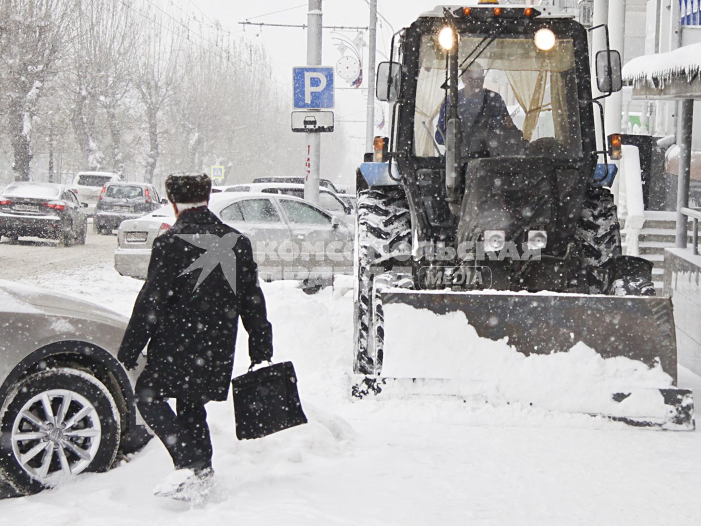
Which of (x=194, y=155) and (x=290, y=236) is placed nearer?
(x=290, y=236)

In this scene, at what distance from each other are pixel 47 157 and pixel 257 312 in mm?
71864

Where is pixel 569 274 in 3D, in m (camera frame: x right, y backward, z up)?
(1.67, -7.92, -0.09)

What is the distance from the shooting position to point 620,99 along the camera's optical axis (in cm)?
1786

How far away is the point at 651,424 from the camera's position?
6.93 meters

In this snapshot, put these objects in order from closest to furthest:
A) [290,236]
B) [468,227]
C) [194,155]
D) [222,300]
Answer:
[222,300]
[468,227]
[290,236]
[194,155]

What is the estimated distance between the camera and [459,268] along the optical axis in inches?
310

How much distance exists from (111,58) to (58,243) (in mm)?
27951

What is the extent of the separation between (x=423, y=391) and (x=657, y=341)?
64.2 inches

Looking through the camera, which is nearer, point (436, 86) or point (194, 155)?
point (436, 86)

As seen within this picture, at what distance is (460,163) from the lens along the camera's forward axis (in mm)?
7962

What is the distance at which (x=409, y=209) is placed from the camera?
27.9ft

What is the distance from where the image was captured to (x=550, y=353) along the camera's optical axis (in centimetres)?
709

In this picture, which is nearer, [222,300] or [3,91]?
[222,300]

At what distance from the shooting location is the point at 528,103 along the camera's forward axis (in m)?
8.33

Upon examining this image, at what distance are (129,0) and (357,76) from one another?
72.4ft

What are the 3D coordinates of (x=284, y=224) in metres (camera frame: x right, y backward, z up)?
(-1.00, -15.61, 0.57)

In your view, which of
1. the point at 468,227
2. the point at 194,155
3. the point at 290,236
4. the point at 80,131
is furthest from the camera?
the point at 194,155

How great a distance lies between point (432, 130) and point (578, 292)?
5.73 ft

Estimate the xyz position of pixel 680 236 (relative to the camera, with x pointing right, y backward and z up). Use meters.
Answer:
(3.41, -10.70, 0.27)

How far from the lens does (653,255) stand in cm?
1431

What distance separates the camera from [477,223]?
7.49m

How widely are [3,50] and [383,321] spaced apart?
33455 millimetres
